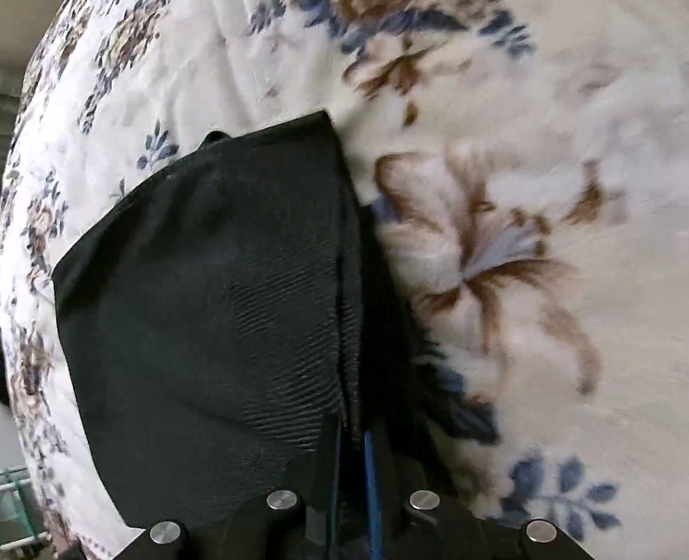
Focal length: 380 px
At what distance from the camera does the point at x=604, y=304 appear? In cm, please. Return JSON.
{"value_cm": 15.1}
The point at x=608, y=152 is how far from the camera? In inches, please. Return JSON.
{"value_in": 6.0}
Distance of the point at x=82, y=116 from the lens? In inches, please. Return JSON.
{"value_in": 17.8}
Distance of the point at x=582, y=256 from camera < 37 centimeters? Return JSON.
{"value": true}
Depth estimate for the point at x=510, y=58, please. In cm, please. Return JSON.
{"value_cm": 17.6}
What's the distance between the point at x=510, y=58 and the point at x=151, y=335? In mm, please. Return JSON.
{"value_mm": 290}
